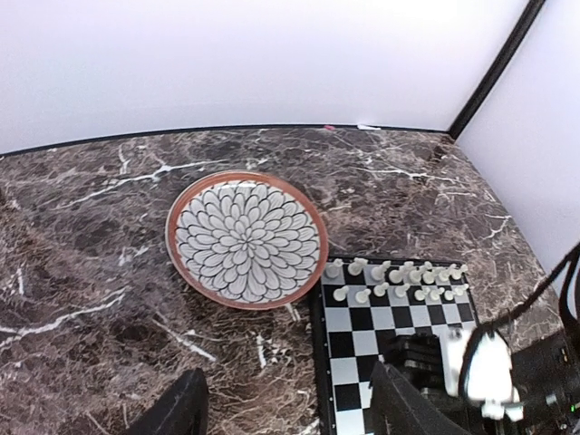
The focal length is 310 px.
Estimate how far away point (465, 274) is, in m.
0.48
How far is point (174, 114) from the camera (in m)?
0.52
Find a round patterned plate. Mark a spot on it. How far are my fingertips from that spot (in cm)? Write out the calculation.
Where the fingertips would meet: at (289, 383), depth ~ 9.2 cm
Round patterned plate: at (246, 239), depth ~ 40.8 cm
Forward = object depth - fingertip depth = 40.8 - 9.2 = 31.6 cm
Right of the fingertips ~ -4.9 cm
Down from the fingertips ~ -2.6 cm
Distance = sqrt(forward**2 + right**2 + down**2) = sqrt(31.6**2 + (-4.9)**2 + (-2.6)**2) = 32.1 cm
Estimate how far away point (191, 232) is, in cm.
38.9
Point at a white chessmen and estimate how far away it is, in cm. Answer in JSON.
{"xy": [333, 269], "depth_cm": 39.4}
